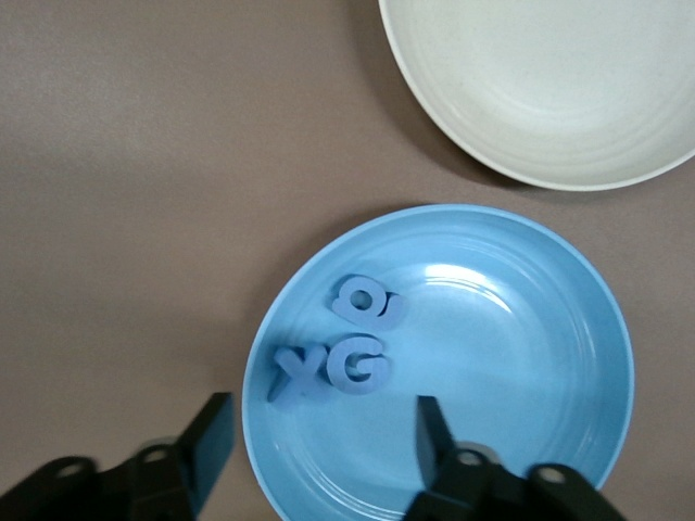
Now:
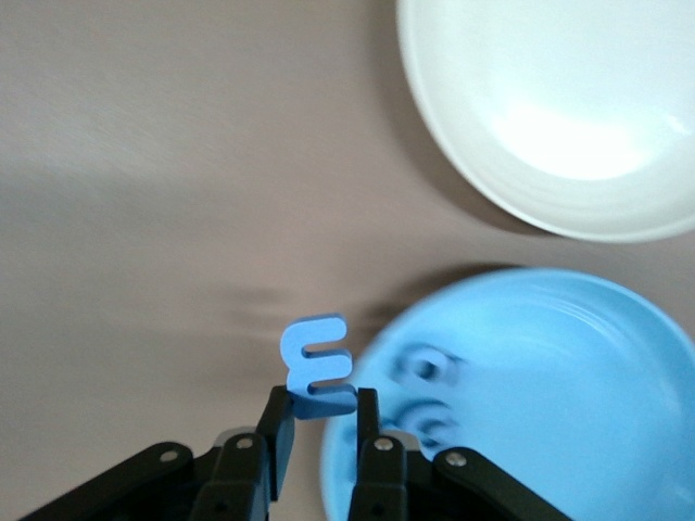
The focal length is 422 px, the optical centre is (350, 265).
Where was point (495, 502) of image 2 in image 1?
on the gripper
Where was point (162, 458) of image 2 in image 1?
on the gripper
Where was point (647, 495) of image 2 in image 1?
[561, 446]
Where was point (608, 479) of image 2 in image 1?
[528, 429]
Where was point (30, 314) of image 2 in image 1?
out of view
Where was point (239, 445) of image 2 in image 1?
on the gripper
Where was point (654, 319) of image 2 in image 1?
[580, 271]
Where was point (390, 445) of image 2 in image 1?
on the gripper
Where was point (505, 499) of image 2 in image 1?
on the gripper
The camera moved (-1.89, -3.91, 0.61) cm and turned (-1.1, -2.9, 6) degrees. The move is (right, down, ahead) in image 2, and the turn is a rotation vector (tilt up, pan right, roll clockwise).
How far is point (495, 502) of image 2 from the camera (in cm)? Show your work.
In image 1: it moves with the camera, so can't triangulate
Depth ≈ 9.4 cm
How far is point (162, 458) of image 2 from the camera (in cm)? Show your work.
In image 1: it moves with the camera, so can't triangulate
Depth ≈ 11.1 cm
